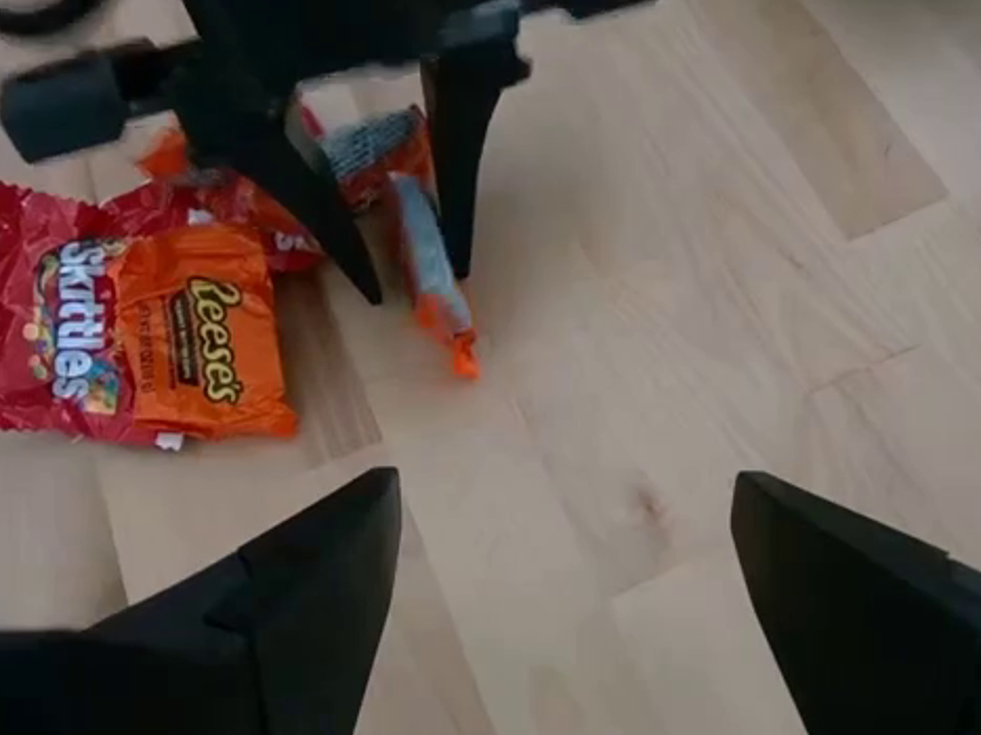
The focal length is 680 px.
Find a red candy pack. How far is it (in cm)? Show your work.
Location: (38, 376)
Edge pixels: (46, 426), (81, 202)
Span in pixels = sqrt((81 - 46)^2 + (426 - 202)^2) = 227 px
True span ≈ 7.7 cm
Distance = focal length * true span / span in pixels = 680 * 7.7 / 227 = 23.1 cm
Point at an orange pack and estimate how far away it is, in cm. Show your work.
Location: (198, 337)
Edge pixels: (178, 229), (217, 437)
Span in pixels = sqrt((217 - 178)^2 + (437 - 229)^2) = 212 px
True span ≈ 7.0 cm
Distance = focal length * true span / span in pixels = 680 * 7.0 / 212 = 22.5 cm
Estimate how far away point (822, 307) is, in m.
0.244
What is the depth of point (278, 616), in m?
0.062
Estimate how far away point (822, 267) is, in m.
0.249
